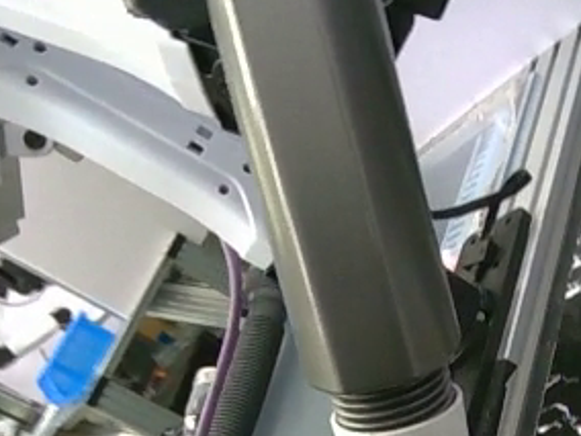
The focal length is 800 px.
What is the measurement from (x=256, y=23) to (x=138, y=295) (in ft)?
7.827

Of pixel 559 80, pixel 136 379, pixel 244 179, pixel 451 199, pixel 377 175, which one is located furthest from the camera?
pixel 136 379

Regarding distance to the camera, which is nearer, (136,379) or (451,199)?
(451,199)

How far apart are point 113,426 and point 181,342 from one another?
100.1 centimetres

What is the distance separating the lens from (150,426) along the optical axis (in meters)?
2.208

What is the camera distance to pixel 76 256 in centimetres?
241.2

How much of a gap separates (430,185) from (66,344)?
181.8 centimetres

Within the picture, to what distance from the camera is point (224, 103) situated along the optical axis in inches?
13.22

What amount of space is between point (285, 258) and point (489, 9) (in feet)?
2.106

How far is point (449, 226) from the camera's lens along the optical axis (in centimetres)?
63.8

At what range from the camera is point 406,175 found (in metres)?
0.114

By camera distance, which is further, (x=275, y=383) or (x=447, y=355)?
(x=275, y=383)

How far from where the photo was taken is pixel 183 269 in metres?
2.511

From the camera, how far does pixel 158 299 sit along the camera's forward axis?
2697 millimetres

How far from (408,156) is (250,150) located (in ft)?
0.072

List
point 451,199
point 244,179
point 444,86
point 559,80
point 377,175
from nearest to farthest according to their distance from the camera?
point 377,175 < point 244,179 < point 559,80 < point 451,199 < point 444,86

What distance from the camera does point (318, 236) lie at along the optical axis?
11.3cm

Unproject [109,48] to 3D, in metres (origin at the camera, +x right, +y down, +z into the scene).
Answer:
(-0.073, -0.069, 0.365)

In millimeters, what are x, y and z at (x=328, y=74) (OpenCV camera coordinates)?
(5, -19, 110)

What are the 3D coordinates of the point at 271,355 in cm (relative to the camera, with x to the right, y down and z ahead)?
(-2.0, 14.6, 86.0)

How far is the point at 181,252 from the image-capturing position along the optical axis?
8.232ft

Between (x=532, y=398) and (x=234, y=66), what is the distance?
0.368m

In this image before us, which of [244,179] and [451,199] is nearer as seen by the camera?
[244,179]
